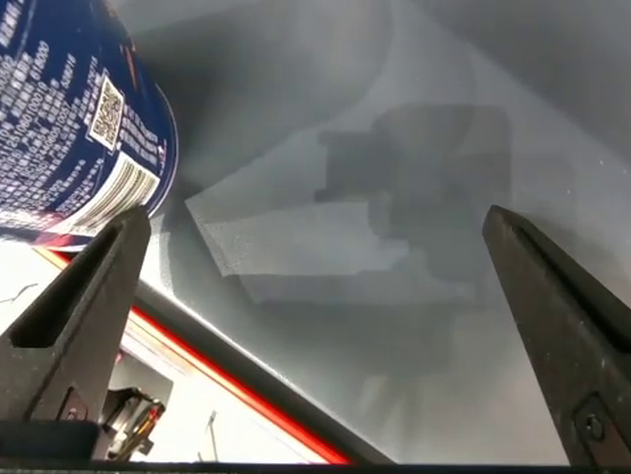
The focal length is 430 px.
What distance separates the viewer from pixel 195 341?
14.5 cm

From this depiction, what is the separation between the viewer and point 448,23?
162 mm

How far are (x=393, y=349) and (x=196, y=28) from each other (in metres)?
0.130

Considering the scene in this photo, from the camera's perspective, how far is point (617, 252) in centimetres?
16.7

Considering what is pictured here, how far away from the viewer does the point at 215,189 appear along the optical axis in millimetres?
148

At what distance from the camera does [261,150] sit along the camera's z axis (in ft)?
0.493

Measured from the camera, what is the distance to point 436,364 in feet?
0.504

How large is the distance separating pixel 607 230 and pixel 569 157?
0.030 metres

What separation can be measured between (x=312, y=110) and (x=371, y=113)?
21 mm

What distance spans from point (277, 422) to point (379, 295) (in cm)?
5.5

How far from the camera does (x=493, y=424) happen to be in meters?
0.156

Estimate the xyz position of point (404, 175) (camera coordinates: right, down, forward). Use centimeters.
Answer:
(3.1, -2.1, 15.6)

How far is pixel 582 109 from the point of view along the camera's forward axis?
0.169 metres

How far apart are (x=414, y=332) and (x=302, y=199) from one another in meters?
0.059

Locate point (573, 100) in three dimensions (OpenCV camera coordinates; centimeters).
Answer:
(9.5, -5.1, 16.9)

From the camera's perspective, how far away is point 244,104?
0.492 feet

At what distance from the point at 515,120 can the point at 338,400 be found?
118 millimetres

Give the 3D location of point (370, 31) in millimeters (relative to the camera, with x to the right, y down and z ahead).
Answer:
(20, -73, 157)
